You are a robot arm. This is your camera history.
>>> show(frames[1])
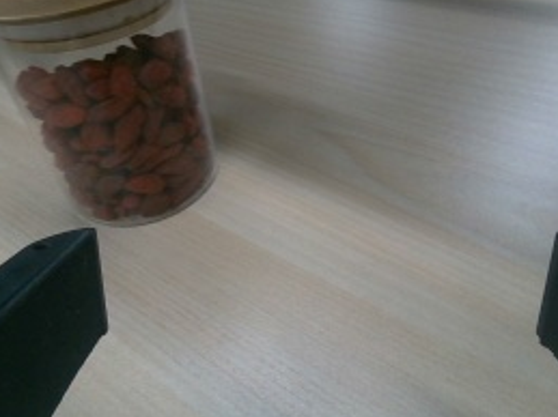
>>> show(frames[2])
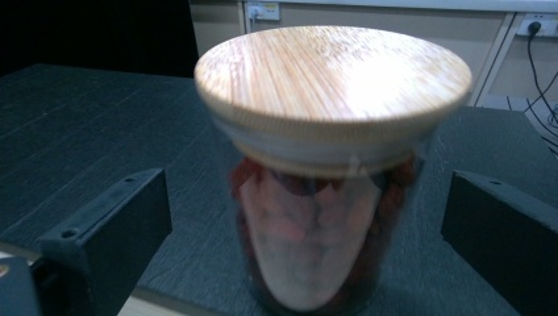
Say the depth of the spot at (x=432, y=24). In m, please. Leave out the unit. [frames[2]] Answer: 1.408
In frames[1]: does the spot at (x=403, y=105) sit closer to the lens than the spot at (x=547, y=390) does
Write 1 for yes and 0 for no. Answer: 0
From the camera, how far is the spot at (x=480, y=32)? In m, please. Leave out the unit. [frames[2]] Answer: 1.365
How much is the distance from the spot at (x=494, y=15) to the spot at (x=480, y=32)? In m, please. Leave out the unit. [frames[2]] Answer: 0.078
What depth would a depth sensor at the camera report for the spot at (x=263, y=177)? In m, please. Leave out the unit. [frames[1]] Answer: 0.294
